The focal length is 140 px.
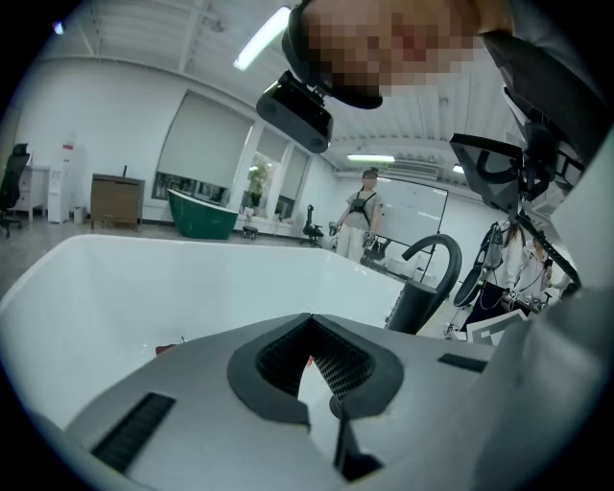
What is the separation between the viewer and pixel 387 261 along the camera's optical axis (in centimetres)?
365.4

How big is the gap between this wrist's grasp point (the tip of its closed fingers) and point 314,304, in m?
1.140

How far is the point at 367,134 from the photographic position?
2563mm

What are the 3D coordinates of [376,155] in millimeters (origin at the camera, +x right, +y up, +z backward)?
(1519, 1977, -2784)

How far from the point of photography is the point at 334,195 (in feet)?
15.914

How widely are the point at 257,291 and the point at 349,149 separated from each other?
12.514 feet

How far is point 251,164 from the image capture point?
2.931 meters

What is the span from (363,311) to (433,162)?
146.55 inches

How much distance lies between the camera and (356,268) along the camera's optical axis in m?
0.978

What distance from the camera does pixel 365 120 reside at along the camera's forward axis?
214.7 centimetres

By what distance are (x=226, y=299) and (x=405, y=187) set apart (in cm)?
237.0

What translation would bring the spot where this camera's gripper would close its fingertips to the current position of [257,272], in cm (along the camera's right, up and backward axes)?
(-27.3, -9.8, -60.7)

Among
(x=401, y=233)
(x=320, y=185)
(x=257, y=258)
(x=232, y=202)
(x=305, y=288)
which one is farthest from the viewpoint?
(x=320, y=185)

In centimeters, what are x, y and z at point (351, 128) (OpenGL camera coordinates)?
(90.6, 245.9, -252.1)

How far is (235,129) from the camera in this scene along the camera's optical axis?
237.3cm

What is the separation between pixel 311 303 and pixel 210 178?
3.028 metres

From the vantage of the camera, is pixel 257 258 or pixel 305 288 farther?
pixel 305 288

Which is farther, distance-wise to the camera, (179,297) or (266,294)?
(266,294)

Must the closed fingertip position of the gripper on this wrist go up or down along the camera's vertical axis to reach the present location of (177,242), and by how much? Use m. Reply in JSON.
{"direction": "up", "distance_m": 0.059}

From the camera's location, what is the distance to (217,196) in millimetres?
2731

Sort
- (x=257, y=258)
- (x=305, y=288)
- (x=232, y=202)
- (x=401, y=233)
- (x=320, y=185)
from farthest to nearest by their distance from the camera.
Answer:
(x=320, y=185)
(x=232, y=202)
(x=401, y=233)
(x=305, y=288)
(x=257, y=258)

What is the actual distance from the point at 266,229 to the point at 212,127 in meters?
2.642

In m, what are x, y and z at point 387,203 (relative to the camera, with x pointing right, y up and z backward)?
(1.155, 0.590, -1.945)

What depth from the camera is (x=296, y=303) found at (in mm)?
1016

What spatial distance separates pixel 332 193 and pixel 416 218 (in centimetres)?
361.2

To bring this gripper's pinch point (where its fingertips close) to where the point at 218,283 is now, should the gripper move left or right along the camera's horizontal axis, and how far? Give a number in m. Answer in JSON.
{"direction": "left", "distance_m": 0.414}

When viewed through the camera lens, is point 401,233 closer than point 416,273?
Yes
